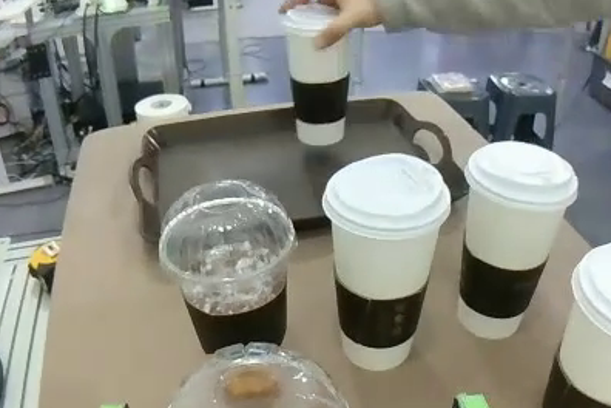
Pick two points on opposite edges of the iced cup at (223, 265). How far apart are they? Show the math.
Actual size ~ 7.6 cm
Opposite edges: (169, 273), (287, 257)
Apparent size = sqrt((287 - 169)**2 + (273 - 257)**2) = 119 px
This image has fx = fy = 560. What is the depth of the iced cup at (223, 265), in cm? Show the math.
Distance = focal length * actual size / apparent size = 560 * 7.6 / 119 = 35.8 cm
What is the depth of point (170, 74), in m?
2.388
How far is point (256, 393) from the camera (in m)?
0.242
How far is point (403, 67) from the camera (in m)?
3.630
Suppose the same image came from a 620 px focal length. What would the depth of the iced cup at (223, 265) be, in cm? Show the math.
Distance = focal length * actual size / apparent size = 620 * 7.6 / 119 = 39.6 cm
